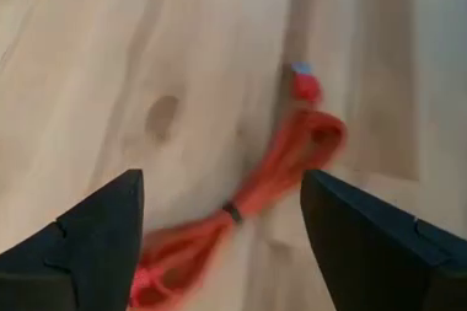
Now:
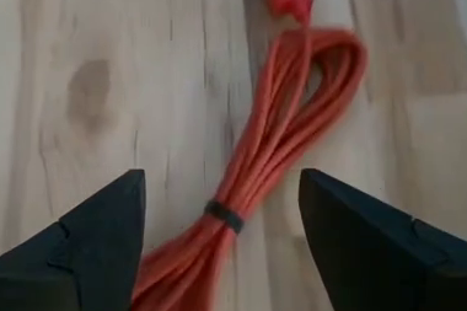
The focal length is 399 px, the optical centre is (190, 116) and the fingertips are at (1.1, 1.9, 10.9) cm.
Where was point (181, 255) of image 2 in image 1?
[199, 230]
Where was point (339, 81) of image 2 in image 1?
[326, 152]
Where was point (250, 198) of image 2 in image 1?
[252, 205]
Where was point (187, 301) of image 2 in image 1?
[196, 262]
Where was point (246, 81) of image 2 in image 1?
[265, 137]
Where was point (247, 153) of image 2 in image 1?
[256, 179]
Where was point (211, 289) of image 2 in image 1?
[212, 259]
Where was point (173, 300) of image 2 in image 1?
[186, 259]
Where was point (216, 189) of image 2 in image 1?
[232, 194]
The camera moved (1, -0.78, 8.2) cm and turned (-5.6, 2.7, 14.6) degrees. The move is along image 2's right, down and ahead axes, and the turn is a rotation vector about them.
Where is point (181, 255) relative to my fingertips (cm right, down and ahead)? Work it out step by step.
Same point in image 1: (199, 230)
Lens distortion: small
With the camera's turn undone = (199, 230) rotated by (5.6, -2.7, -14.6) degrees = (203, 186)
Shift in y = 186 - 255 = -69 px
Pixels from centre = 186 - 116 = 70 px
Depth = (focal length · move down - pixels from centre · move ahead) / shift = (399 · (-0.78) - 70 · 8.2) / (-69) = (-311.22 - 574) / (-69) = -885.22 / (-69) = 12.8 cm
Right of the camera = (x - centre x) · depth / focal length = (181 - 190) · 12.8 / 399 = -0.3 cm
Down from the camera = (y - centre y) · depth / focal length = (255 - 116) · 12.8 / 399 = 4.5 cm
From the fingertips = (right, down, depth) - fingertips = (-0.3, 4.5, 12.8) - (1.1, 1.9, 10.9) = (-1.4, 2.6, 1.9) cm
Between the fingers? no
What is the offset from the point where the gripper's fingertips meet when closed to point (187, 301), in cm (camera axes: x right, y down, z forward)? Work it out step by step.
Same point in image 1: (196, 262)
Lens distortion: small
With the camera's turn undone = (196, 262) rotated by (5.6, -2.7, -14.6) degrees = (208, 216)
Shift in y = 216 - 301 = -85 px
Pixels from centre = 216 - 116 = 100 px
Depth = (focal length · move down - pixels from centre · move ahead) / shift = (399 · (-0.78) - 100 · 8.2) / (-85) = (-311.22 - 820) / (-85) = -1131.22 / (-85) = 13.3 cm
Right of the camera = (x - centre x) · depth / focal length = (187 - 190) · 13.3 / 399 = -0.1 cm
Down from the camera = (y - centre y) · depth / focal length = (301 - 116) · 13.3 / 399 = 6.2 cm
From the fingertips = (right, down, depth) - fingertips = (-0.1, 6.2, 13.3) - (1.1, 1.9, 10.9) = (-1.2, 4.3, 2.4) cm
Between the fingers? no
